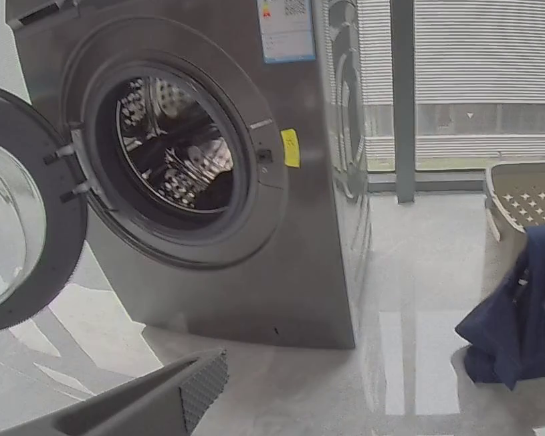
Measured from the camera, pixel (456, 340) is 0.66 metres away.
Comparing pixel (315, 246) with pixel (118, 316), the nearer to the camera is pixel (315, 246).
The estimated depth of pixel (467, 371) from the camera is 0.59 metres.
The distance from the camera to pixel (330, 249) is 0.56 metres.
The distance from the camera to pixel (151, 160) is 0.86 metres.
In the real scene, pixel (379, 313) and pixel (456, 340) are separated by 0.19 metres, point to point.
